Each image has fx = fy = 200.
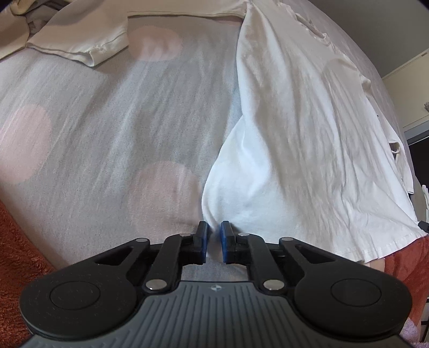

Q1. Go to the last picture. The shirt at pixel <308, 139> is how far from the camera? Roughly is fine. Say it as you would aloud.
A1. Twenty-four centimetres

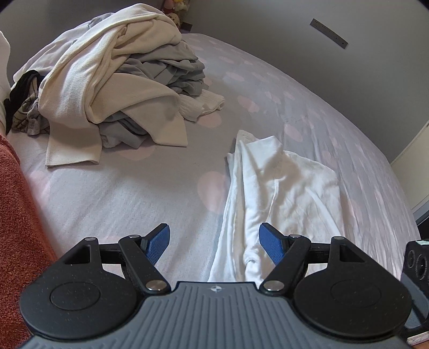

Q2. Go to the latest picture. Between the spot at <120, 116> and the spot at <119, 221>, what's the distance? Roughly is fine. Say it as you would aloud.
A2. Fourteen centimetres

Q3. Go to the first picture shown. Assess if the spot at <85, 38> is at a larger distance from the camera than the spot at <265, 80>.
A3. Nope

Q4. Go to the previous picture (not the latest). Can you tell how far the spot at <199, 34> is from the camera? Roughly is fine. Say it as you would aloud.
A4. Twenty-two centimetres

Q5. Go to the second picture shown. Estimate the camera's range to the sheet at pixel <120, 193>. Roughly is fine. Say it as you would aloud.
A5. Twenty-three centimetres

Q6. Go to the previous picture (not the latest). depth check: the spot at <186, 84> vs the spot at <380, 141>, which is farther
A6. The spot at <380, 141>

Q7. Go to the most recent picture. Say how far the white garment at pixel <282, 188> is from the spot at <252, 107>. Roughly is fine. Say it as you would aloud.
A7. Twenty-nine centimetres

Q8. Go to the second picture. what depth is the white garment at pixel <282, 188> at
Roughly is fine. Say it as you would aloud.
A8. Thirty-one centimetres

